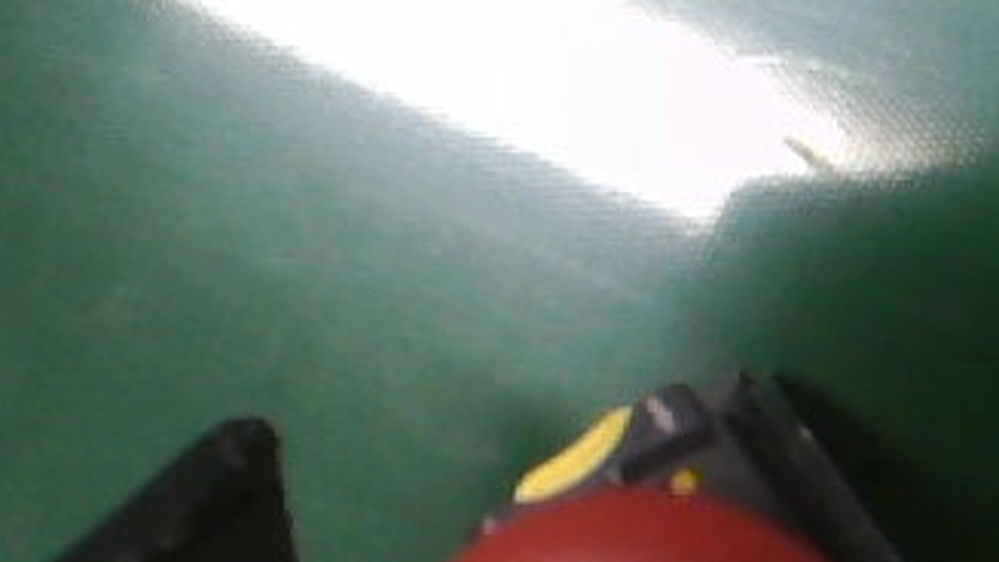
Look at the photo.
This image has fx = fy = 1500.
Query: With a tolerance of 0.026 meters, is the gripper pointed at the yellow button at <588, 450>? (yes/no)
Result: Yes.
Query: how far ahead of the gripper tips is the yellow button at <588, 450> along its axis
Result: Around 17 millimeters.
